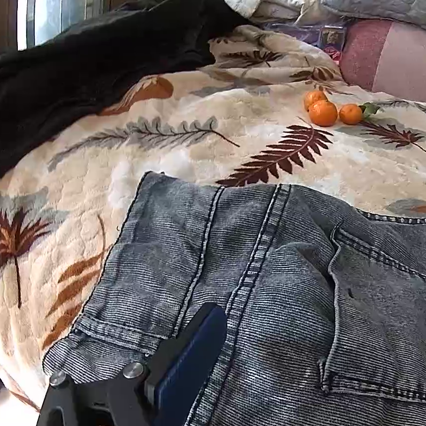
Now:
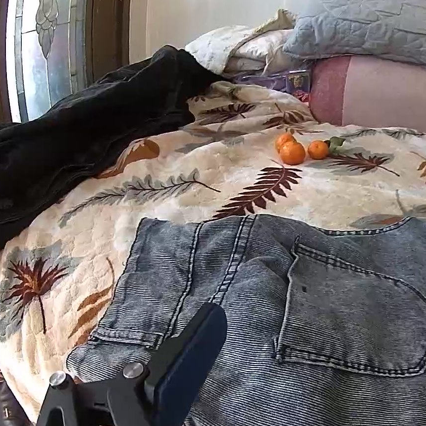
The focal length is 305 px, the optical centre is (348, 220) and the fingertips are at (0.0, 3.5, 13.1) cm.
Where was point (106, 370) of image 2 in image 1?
[94, 377]
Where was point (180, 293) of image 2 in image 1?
[188, 279]
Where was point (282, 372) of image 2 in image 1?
[326, 406]
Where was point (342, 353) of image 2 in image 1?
[393, 379]
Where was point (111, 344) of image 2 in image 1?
[99, 343]
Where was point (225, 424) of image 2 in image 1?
out of view
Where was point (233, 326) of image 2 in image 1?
[265, 341]
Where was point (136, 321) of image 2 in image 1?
[131, 314]
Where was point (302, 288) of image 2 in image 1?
[348, 292]
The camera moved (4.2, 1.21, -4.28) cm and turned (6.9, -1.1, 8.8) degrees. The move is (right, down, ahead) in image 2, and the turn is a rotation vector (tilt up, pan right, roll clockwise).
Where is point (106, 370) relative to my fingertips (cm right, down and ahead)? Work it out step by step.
Same point in image 1: (94, 377)
Lens distortion: too large to triangulate
Depth by eye: about 12.3 cm
Right of the camera: about -14.6 cm
Down from the camera: about 9.1 cm
From the fingertips = (right, down, depth) - fingertips = (-14.6, 9.1, 12.3) - (0.0, 3.5, 13.1) = (-14.6, 5.6, -0.8) cm
Would closing now pinch that exact spot? no
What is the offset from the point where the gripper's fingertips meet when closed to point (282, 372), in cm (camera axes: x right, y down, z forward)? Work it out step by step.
Same point in image 1: (326, 406)
Lens distortion: large, but it has little effect on this depth
With the camera's turn undone = (326, 406) rotated by (-6.9, 1.1, -8.8) degrees = (364, 461)
Shift in y = 461 - 372 = 89 px
Pixels from centre = 461 - 220 = 241 px
Depth = (focal length * move down - pixels from centre * move ahead) / shift = (305 * 1.21 - 241 * (-4.28)) / 89 = (369.05 - (-1031.48)) / 89 = 1400.53 / 89 = 15.7 cm
Right of the camera: about -3.8 cm
Down from the camera: about 8.8 cm
From the fingertips = (right, down, depth) - fingertips = (-3.8, 8.8, 15.7) - (0.0, 3.5, 13.1) = (-3.8, 5.3, 2.6) cm
Would closing now pinch that exact spot? no
